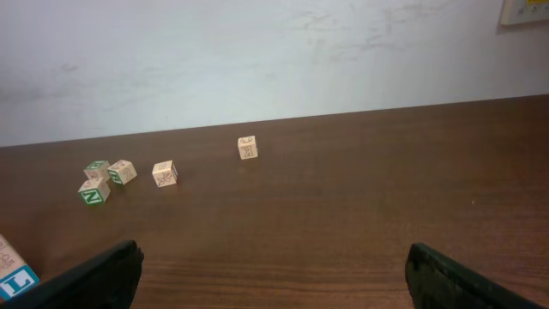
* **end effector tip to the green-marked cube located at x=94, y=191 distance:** 0.439 m
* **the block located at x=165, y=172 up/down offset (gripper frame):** 0.143 m down
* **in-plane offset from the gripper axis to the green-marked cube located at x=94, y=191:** 0.281 m to the left, 0.164 m down
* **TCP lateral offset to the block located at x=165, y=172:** 0.174 m to the left
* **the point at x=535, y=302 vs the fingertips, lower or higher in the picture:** lower
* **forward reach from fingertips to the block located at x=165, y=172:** 0.321 m
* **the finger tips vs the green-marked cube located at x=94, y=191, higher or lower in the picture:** lower
